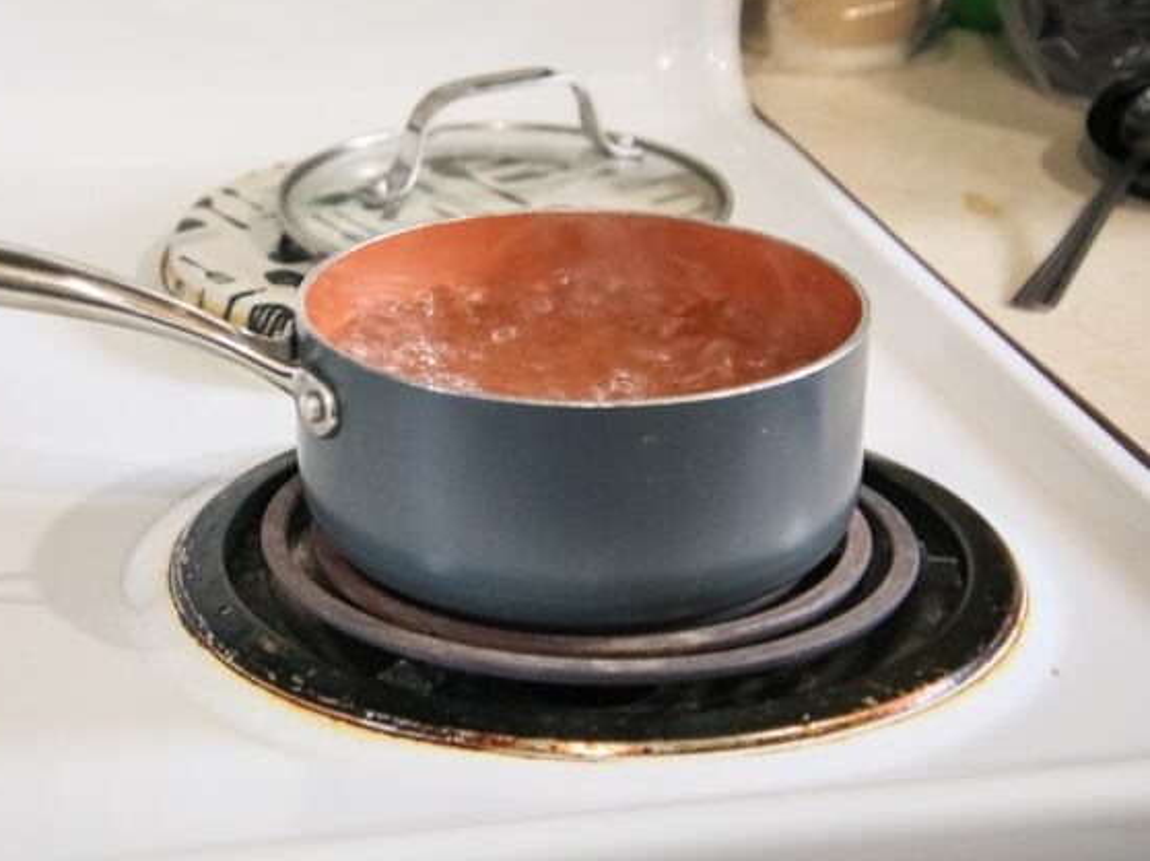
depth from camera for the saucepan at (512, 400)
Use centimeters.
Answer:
roughly 69.8 centimeters
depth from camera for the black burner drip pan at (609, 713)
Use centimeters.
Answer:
roughly 71.0 centimeters
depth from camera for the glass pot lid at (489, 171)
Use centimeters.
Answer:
roughly 107.7 centimeters
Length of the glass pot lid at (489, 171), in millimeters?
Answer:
roughly 170 millimeters
